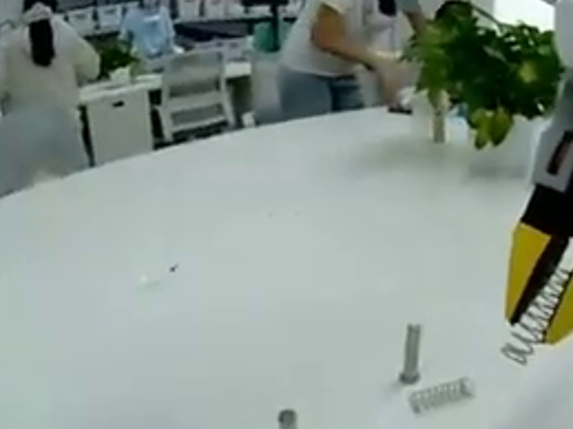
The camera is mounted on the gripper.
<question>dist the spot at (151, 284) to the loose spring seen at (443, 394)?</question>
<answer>They're about 356 mm apart.</answer>
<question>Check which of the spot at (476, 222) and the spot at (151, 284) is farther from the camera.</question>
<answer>That's the spot at (476, 222).</answer>
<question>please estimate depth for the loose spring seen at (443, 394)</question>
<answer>335 mm.</answer>
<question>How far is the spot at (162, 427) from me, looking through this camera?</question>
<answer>About 332 mm.</answer>
